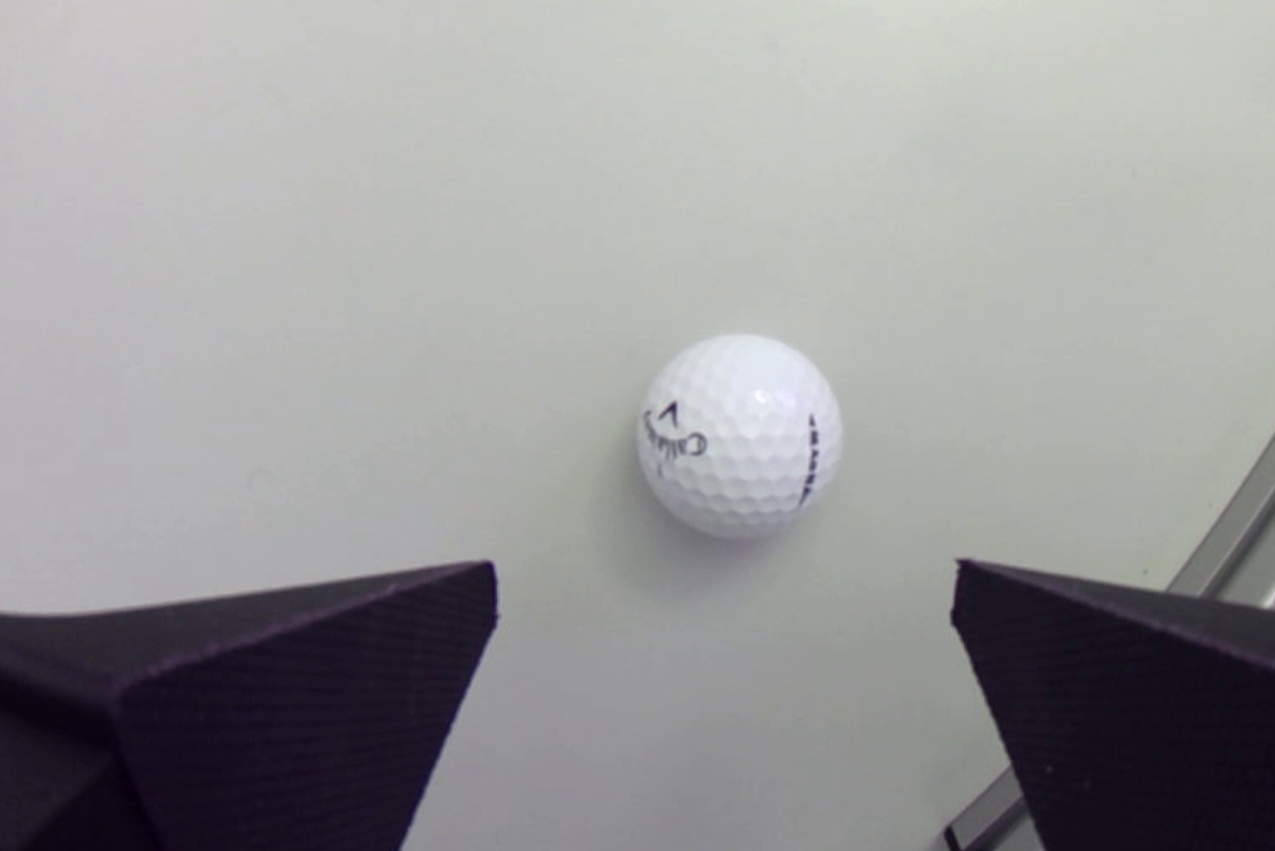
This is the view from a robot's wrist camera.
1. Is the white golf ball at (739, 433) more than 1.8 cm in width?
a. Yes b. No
a
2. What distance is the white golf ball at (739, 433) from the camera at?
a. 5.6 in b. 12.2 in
a
